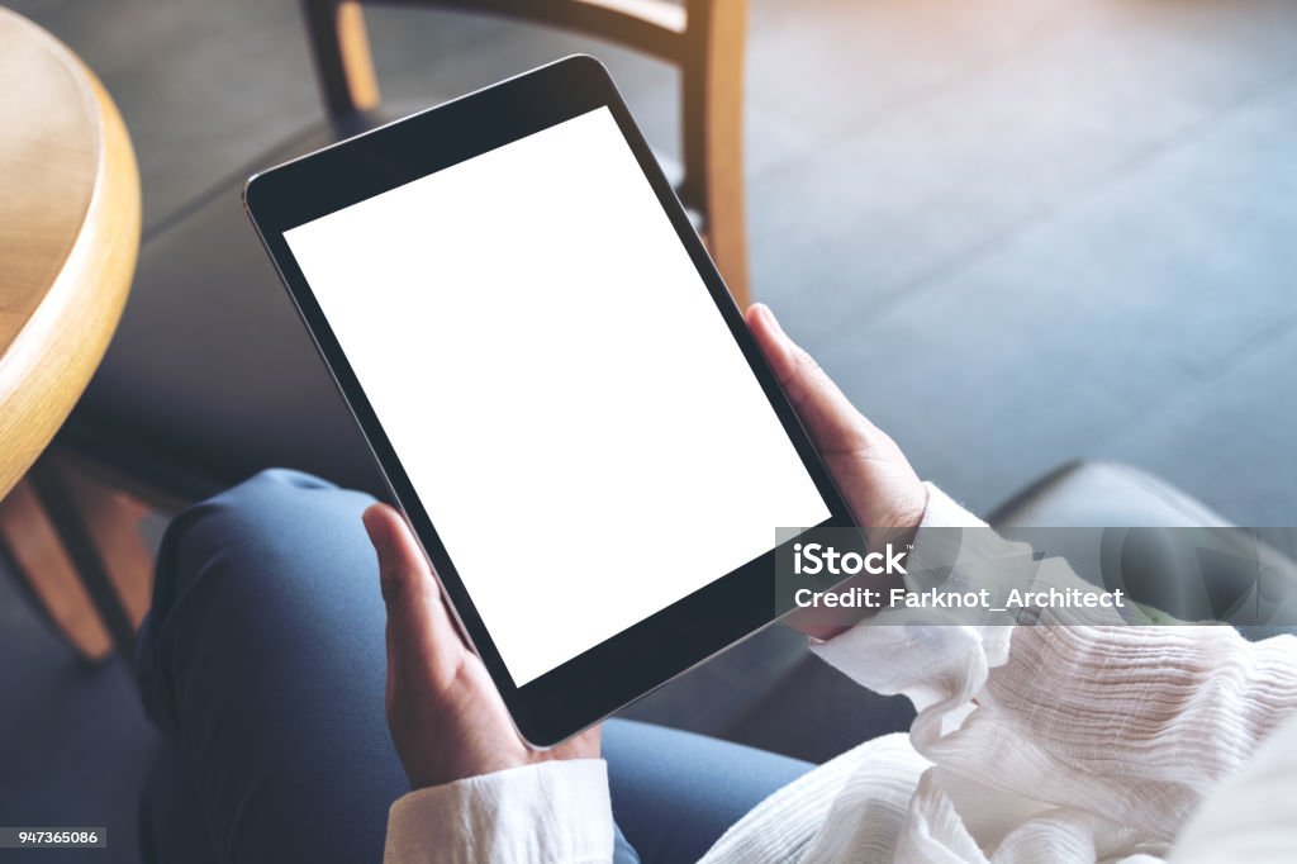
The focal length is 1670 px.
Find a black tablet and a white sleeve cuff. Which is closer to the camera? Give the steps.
Black tablet: at (550, 384), depth ≈ 57.7 cm
White sleeve cuff: at (507, 819), depth ≈ 50.9 cm
Compare the depths: 50.9 < 57.7
Closer: white sleeve cuff
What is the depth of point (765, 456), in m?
0.59
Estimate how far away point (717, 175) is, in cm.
83.9
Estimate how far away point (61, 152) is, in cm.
61.7
